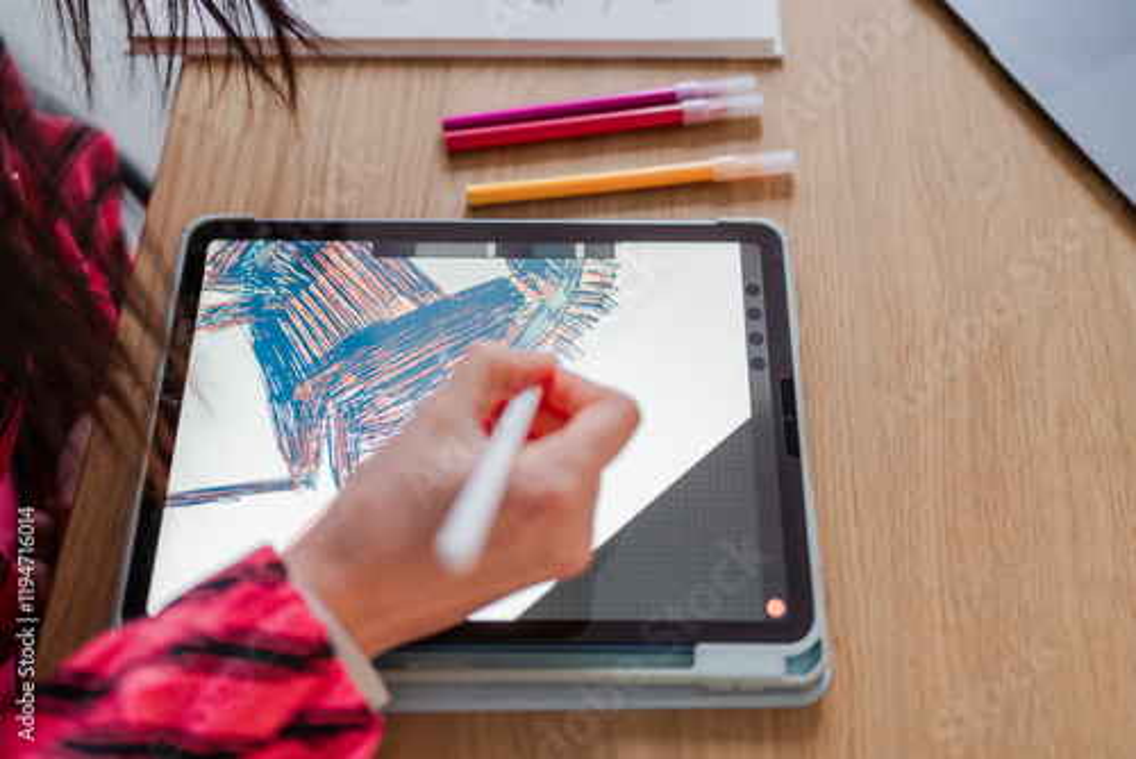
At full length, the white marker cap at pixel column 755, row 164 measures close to 34 mm.
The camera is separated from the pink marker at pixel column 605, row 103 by 471 mm.
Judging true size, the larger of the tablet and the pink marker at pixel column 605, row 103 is the tablet.
